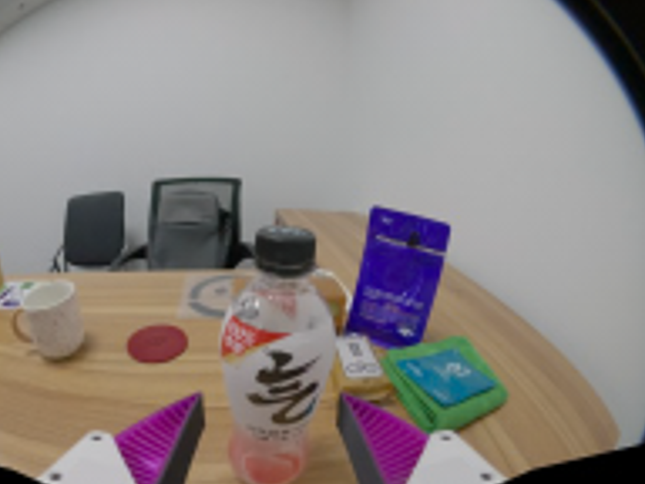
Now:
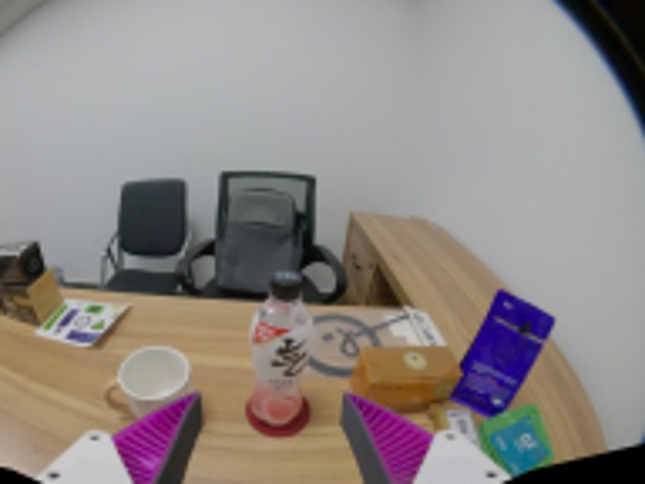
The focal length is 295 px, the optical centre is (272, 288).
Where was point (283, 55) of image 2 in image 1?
[215, 70]
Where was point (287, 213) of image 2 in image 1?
[211, 211]
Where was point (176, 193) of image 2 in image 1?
[115, 204]
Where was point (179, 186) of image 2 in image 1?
[118, 198]
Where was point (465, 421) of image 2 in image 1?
[359, 345]
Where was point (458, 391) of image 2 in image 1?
[354, 324]
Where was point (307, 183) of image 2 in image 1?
[233, 185]
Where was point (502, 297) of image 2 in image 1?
[378, 213]
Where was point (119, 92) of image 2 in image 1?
[68, 112]
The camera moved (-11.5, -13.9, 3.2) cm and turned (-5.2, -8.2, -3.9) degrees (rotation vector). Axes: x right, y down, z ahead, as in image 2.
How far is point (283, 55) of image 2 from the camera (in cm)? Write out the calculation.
Match in image 1: (215, 70)
Lens distortion: too large to triangulate
Estimated depth ≈ 116.2 cm
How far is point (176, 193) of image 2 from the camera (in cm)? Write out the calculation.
Match in image 1: (115, 204)
Lens distortion: too large to triangulate
Estimated depth ≈ 132.6 cm
